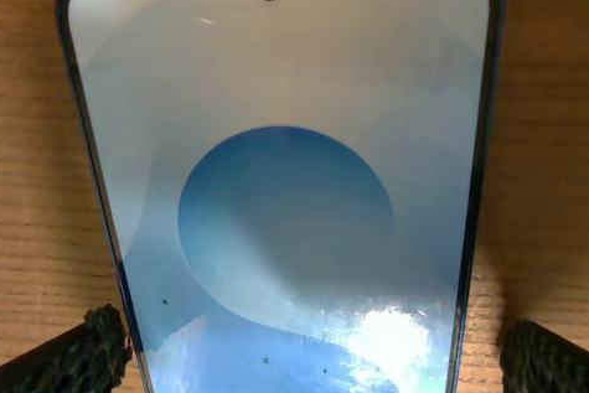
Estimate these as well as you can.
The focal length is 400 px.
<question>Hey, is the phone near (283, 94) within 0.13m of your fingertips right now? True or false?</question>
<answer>True.</answer>
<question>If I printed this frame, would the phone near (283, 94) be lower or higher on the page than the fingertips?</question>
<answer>Higher.</answer>
